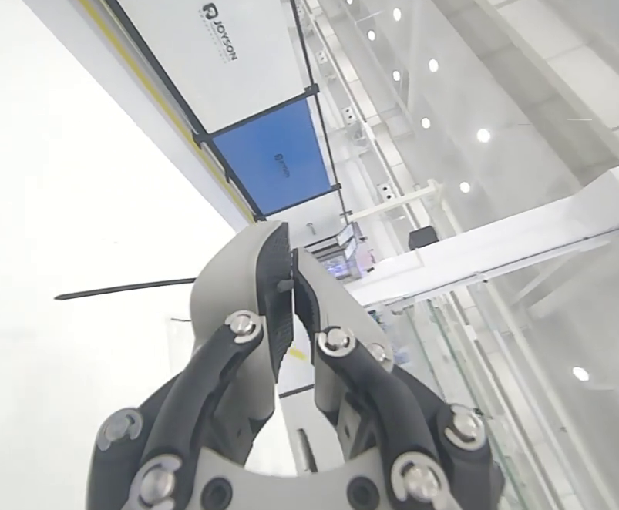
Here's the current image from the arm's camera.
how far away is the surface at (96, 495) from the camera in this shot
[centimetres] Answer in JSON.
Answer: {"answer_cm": 6.3}
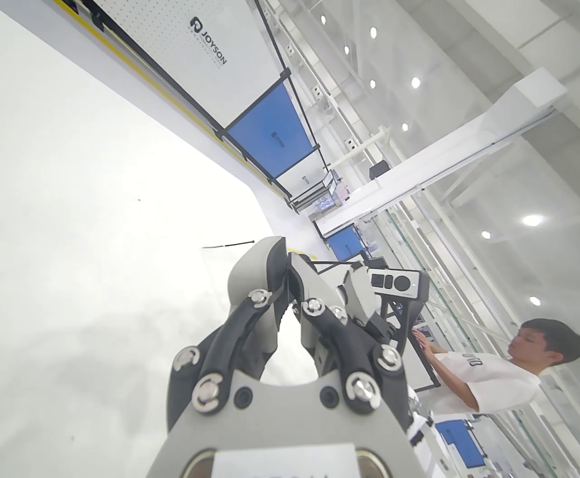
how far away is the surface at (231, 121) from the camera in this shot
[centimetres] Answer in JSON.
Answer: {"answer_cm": 217.1}
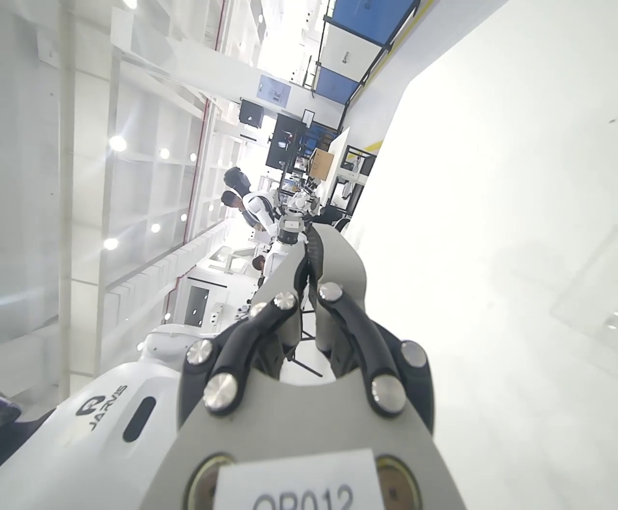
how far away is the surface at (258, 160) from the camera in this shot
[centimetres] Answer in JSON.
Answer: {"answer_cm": 524.2}
